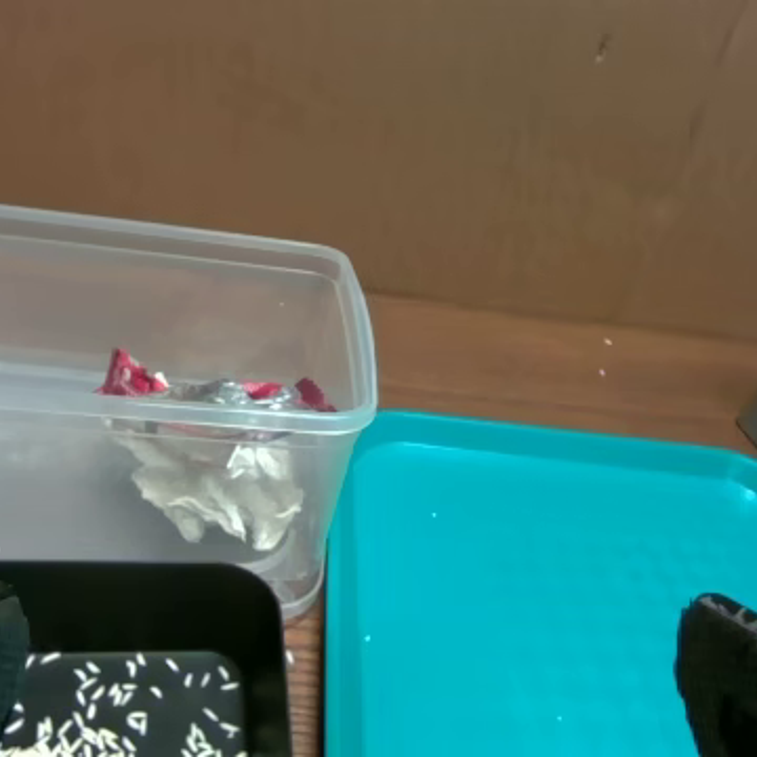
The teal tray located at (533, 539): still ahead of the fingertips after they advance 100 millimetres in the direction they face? yes
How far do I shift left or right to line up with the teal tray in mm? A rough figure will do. right: 96 millimetres
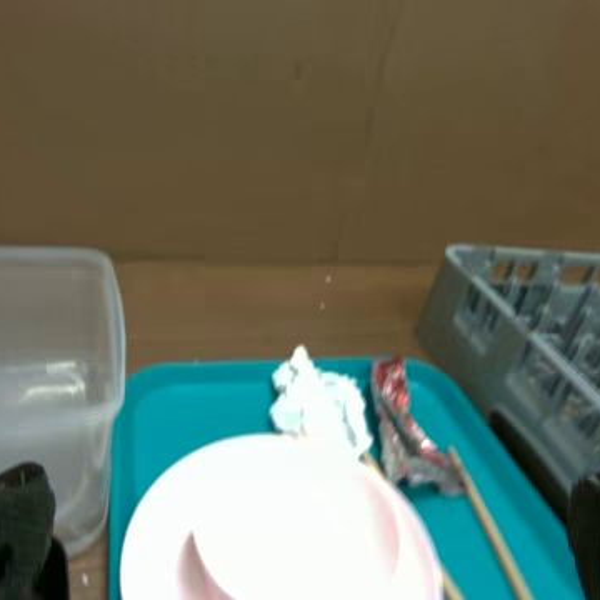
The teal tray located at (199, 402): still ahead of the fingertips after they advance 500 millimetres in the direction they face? no
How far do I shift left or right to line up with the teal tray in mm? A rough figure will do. left: 94 millimetres
